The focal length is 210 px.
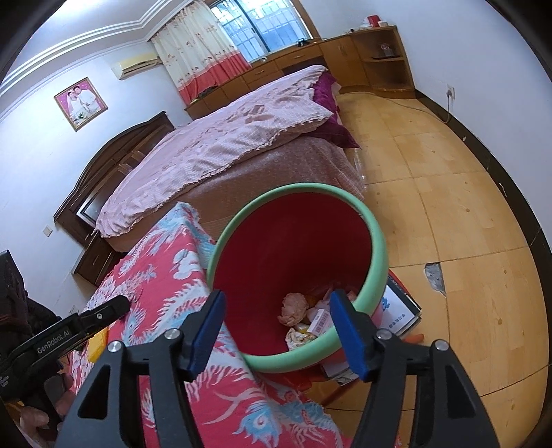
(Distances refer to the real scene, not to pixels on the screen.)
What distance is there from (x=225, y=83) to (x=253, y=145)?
267.4cm

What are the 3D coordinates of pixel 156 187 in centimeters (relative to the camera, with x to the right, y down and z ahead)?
(-63.1, -27.4, 96.2)

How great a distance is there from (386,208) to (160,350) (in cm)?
96.3

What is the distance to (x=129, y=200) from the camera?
116.7 cm

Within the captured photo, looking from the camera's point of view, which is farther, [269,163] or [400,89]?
[400,89]

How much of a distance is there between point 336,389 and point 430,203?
819 millimetres

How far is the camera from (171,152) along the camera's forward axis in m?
1.557

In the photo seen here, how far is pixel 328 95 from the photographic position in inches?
40.43

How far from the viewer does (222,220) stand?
83.8cm

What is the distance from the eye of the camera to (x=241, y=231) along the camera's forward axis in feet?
1.080

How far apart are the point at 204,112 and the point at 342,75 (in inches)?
82.80

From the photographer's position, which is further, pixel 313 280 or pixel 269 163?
pixel 269 163

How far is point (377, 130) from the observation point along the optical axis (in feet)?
4.214

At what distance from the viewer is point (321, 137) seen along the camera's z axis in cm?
59.3

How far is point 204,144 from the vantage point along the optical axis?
39.15 inches

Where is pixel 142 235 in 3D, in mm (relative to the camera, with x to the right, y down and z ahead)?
(-856, -29, 1154)

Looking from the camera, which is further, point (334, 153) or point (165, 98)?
point (165, 98)

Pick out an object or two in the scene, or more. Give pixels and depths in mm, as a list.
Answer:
- small barcoded box (318,319): 344 mm
- crumpled pink wad (293,308): 391 mm
